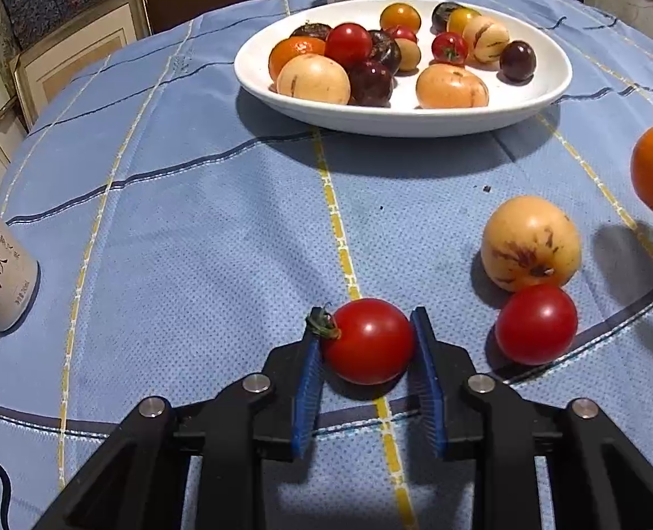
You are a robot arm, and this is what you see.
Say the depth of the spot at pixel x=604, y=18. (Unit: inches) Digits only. 11.8
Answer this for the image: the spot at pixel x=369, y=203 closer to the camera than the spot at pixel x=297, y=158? Yes
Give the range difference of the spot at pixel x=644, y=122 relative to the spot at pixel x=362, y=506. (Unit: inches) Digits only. 3.1
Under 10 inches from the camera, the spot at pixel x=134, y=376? Yes
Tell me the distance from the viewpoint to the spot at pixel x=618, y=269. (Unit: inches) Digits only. 4.9
